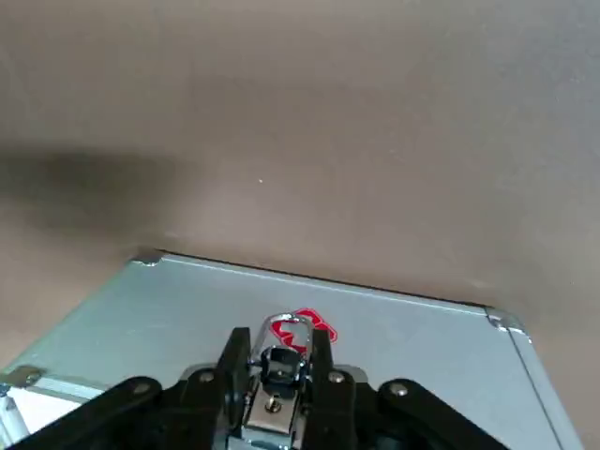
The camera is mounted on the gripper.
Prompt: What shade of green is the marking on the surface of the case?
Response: The marking is red, not green.

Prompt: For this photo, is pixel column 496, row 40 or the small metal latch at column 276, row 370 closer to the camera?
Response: small metal latch at column 276, row 370

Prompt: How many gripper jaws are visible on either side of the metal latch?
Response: Two.

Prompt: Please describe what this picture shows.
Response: A black gripper is positioned around the metal latch of a silver case bearing a red marking, which rests against a plain brownish surface.

